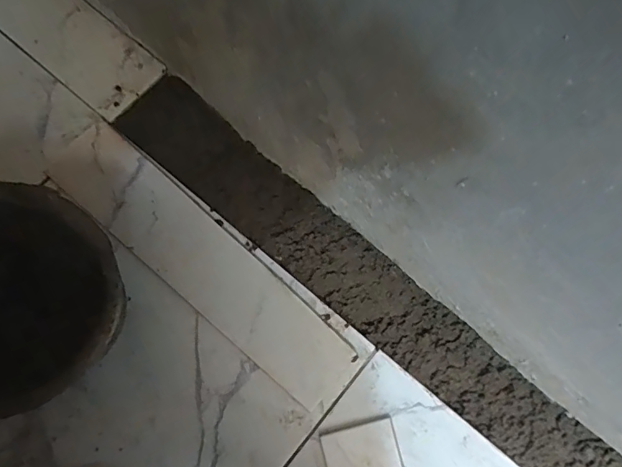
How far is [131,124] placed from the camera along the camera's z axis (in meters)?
0.687

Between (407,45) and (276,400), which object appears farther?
(276,400)

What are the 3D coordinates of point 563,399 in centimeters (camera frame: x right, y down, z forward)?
(28.2, 18.5, 50.6)

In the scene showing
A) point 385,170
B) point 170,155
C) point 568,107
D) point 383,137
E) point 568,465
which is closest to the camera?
point 568,107

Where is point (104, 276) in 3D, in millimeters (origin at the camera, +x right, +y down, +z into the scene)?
(-208, 43, 456)

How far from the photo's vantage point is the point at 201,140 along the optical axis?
26.75 inches

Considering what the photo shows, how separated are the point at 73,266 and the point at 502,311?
0.440 metres

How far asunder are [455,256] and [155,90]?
0.526 m

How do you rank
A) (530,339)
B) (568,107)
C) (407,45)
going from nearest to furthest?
(568,107) → (407,45) → (530,339)

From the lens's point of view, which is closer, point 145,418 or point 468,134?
point 468,134

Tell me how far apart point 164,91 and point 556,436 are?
71.7 cm

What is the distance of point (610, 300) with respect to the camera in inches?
12.04

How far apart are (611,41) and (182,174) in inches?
23.01

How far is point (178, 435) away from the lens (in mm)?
545

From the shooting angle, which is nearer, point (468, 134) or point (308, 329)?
point (468, 134)

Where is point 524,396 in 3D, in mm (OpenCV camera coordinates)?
(265, 202, 562)

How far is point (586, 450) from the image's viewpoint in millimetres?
544

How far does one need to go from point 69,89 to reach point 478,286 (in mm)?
645

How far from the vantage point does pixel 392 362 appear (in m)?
0.577

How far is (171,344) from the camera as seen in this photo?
57.8 cm

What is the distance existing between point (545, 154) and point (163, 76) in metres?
0.613

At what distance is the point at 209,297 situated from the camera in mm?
595

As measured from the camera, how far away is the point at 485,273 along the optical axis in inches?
16.22
